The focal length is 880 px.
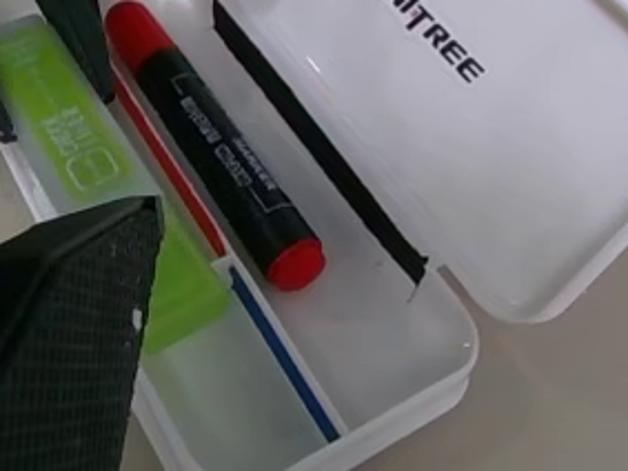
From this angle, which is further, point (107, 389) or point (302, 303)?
point (302, 303)

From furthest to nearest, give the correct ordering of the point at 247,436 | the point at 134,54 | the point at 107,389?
1. the point at 134,54
2. the point at 247,436
3. the point at 107,389

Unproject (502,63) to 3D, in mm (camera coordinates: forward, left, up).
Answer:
(214, -47, 43)

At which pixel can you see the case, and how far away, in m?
(535,96), 0.208 m

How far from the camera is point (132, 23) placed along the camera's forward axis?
282 millimetres

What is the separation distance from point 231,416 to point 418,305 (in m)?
0.058

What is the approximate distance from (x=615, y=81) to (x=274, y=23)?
0.385 feet

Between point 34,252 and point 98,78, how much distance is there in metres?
0.189

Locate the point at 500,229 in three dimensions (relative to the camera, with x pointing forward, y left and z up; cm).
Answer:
(22.0, -4.7, 0.1)

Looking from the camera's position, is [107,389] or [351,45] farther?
[351,45]

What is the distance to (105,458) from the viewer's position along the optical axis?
8.7 cm

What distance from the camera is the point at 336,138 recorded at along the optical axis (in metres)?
0.259

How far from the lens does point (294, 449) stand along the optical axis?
218 mm

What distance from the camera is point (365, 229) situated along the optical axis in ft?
0.844

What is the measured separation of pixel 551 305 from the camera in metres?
0.210

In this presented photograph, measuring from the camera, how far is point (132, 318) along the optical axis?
0.316 feet

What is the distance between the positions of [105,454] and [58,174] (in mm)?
167

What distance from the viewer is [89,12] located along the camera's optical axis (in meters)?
0.258
